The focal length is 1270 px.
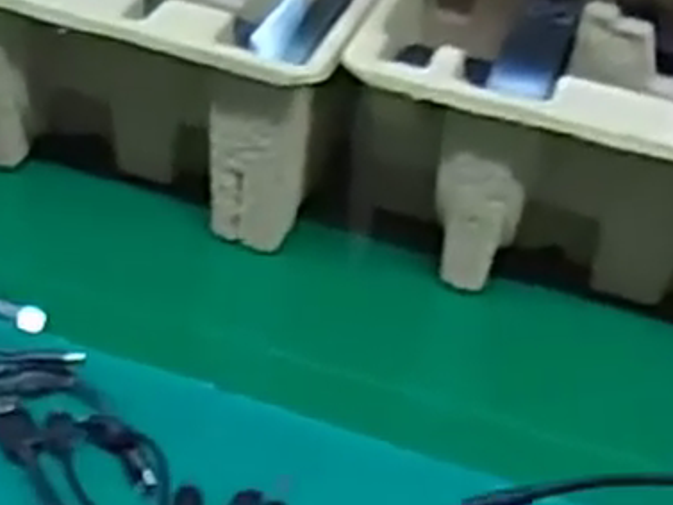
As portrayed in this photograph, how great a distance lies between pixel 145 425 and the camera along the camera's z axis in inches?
19.19

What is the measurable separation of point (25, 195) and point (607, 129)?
285mm

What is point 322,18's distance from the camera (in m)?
0.562

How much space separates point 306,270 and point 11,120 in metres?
0.157

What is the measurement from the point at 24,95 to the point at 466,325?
230 millimetres

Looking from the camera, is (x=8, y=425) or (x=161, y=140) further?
(x=161, y=140)

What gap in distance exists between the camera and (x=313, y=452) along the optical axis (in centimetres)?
49.2

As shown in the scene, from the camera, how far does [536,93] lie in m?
0.539

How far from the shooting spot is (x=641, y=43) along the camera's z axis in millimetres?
581

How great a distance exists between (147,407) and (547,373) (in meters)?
0.179

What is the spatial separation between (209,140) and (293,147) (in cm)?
3.7

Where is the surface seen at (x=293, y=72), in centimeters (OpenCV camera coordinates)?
(-1.7, -7.3, 51.6)

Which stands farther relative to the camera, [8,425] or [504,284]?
[504,284]

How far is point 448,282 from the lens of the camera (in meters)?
0.587

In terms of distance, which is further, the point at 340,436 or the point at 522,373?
the point at 522,373

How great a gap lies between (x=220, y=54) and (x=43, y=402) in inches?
6.23

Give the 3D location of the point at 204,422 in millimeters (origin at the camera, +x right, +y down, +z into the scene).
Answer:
(-51, 65, 493)

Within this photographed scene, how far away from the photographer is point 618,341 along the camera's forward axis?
57.7cm

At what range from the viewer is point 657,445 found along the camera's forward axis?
55.0 centimetres

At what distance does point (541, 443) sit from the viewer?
21.74 inches

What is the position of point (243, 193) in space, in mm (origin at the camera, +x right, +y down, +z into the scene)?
(-42, -27, 573)
